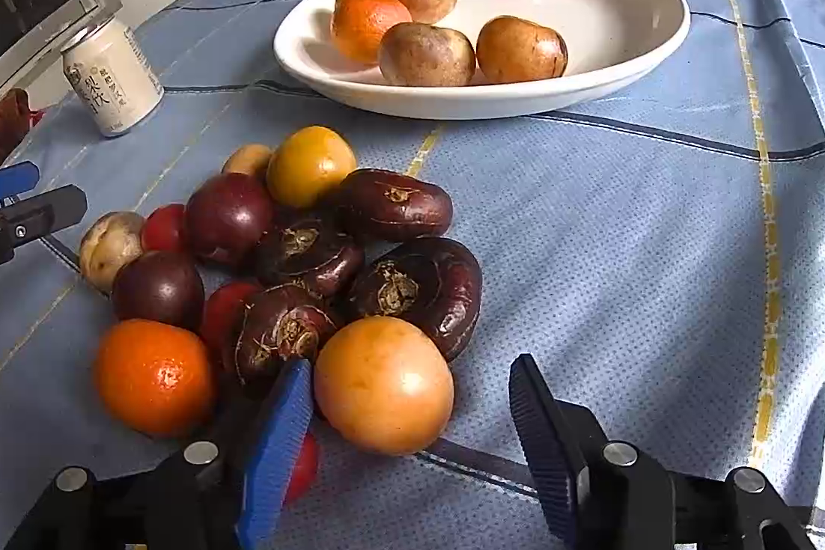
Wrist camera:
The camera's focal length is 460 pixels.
> Which of the two gets the larger horizontal pixel coordinate, the red tomato near (162, 233) or the speckled yellow fruit near (317, 158)?
the speckled yellow fruit
> If a point cloud filter discards everything nearer than a cutoff distance, which of the speckled yellow fruit near (317, 158) or the orange near (154, 378) could survive while the other is cut?
the speckled yellow fruit
> Suppose something hits the speckled yellow fruit near (317, 158) on the side opposite the orange near (154, 378). Does the speckled yellow fruit near (317, 158) move left or right in the image?
left
> Suppose both were swapped for identical balls at the same spots. Which ball would appear tinier, the orange near (154, 378) or the red tomato near (162, 233)?
the red tomato
> To drag the orange near (154, 378) away from the centre of the photo, which way should it be pulled, left or right?
left
> Would a small pan to the left move the red tomato near (162, 233) closer to the edge of the picture?
no
